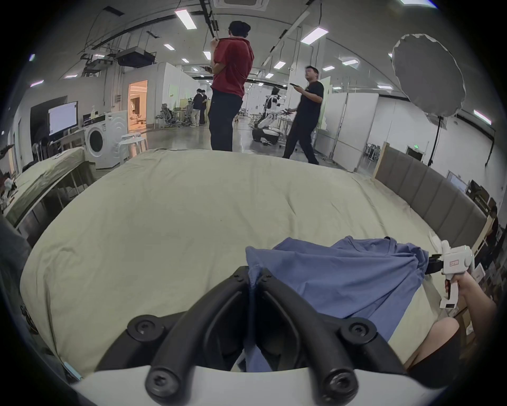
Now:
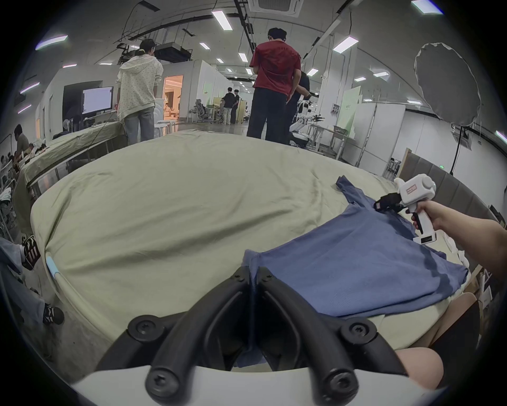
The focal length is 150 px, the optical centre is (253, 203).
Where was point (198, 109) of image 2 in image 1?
[164, 113]
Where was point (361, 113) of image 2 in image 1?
[332, 103]
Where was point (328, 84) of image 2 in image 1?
[296, 76]
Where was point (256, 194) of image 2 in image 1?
[223, 268]
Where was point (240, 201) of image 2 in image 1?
[207, 286]
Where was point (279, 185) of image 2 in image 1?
[250, 241]
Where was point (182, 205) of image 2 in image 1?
[149, 303]
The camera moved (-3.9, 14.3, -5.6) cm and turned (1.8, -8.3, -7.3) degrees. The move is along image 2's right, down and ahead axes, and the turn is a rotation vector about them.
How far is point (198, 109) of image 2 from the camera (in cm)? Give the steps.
In image 1: (164, 113)
Lens distortion: too large to triangulate
Estimated depth ≈ 518.8 cm
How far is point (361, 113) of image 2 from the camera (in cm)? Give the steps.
In image 1: (332, 103)
Lens distortion: too large to triangulate
Estimated depth ≈ 277.8 cm
